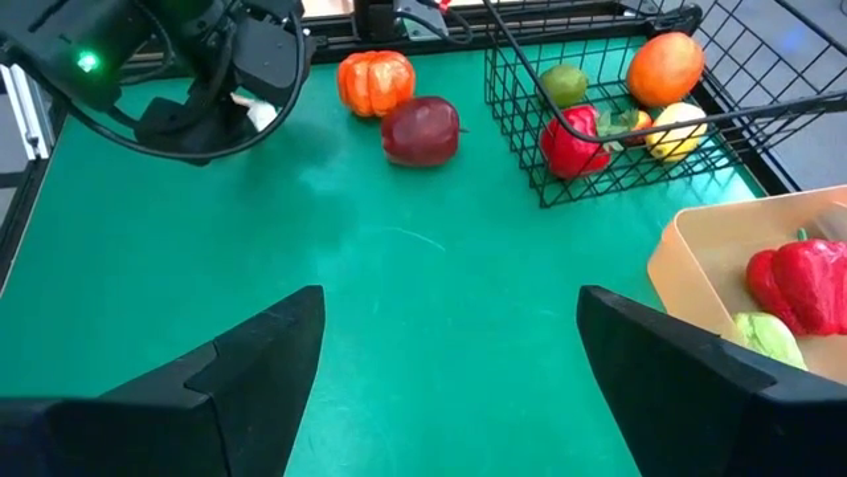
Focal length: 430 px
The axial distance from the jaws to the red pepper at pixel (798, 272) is 199 mm.
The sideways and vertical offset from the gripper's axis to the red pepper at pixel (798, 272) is 277 mm right and 85 mm down.
